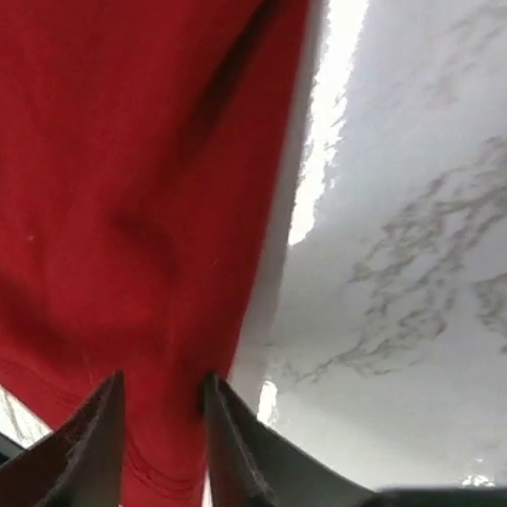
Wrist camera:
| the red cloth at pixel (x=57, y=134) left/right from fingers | Left by 2.9cm |
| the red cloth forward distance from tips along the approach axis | 5.7cm |
